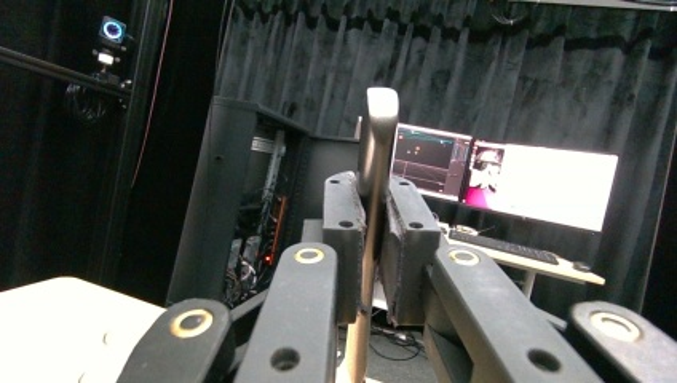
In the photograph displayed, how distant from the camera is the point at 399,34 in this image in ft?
6.90

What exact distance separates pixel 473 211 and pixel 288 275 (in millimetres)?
2018

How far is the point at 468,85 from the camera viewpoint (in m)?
1.98

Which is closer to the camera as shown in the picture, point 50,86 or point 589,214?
point 50,86

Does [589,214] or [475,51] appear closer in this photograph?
[589,214]

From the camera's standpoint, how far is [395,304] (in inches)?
3.37

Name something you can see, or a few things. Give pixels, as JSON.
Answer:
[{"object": "utensil", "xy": [377, 136]}]

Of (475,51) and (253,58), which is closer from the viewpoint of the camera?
(475,51)

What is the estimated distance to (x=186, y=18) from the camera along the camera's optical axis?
1411 mm

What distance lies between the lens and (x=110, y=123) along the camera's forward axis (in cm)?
139.5

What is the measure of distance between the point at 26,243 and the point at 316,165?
1322 mm

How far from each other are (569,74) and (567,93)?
0.10 meters

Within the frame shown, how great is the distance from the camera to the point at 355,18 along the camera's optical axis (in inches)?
85.71

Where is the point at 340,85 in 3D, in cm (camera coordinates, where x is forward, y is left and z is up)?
(218.1, -2.7, 67.6)

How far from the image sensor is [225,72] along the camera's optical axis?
2398 mm

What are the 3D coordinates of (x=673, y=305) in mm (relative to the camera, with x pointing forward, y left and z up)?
(945, -920, -309)

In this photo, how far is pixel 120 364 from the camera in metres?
0.30

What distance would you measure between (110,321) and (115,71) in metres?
1.12
